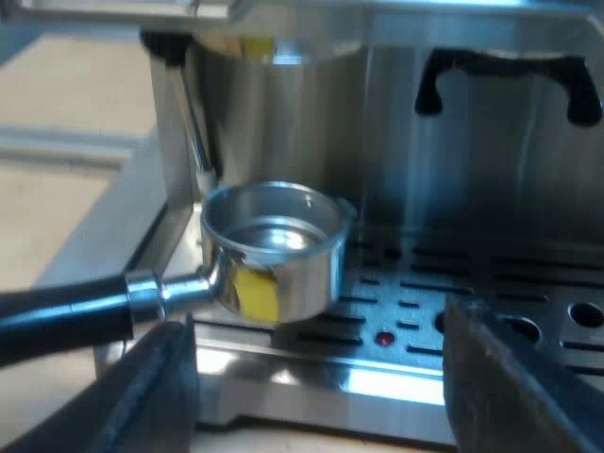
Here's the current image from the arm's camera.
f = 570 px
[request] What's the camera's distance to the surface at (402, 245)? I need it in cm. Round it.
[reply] approximately 37 cm
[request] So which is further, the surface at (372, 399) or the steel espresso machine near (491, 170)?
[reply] the steel espresso machine near (491, 170)
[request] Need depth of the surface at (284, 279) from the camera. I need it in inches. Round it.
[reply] approximately 10 in
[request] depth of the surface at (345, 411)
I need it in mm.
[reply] approximately 307 mm
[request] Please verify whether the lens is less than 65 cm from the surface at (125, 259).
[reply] yes
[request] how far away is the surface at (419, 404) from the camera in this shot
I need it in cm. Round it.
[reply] approximately 29 cm
